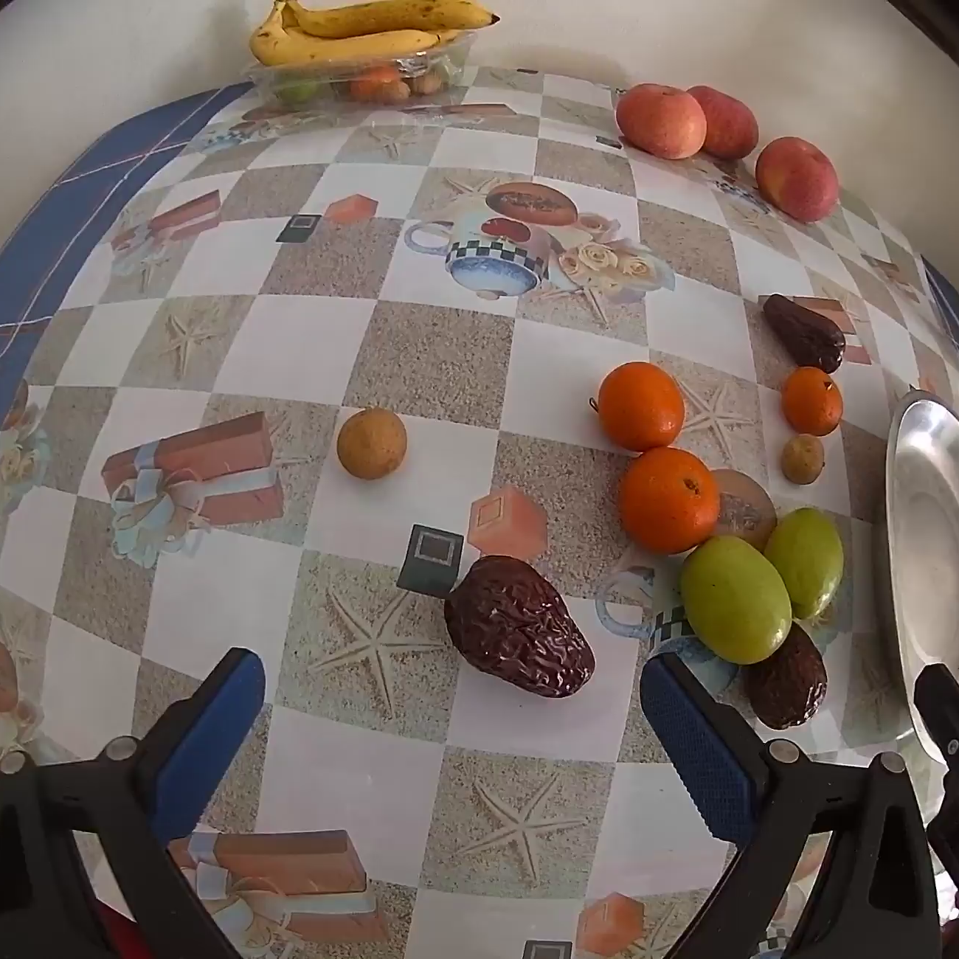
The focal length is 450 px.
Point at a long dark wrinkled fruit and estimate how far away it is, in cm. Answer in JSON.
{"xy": [508, 620], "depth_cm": 13.0}
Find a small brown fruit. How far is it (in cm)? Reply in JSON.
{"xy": [803, 457], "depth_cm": 15.9}
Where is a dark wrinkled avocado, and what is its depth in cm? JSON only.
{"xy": [787, 684], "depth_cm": 12.7}
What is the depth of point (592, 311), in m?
0.20
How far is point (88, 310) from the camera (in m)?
0.20
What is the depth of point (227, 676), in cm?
8.8
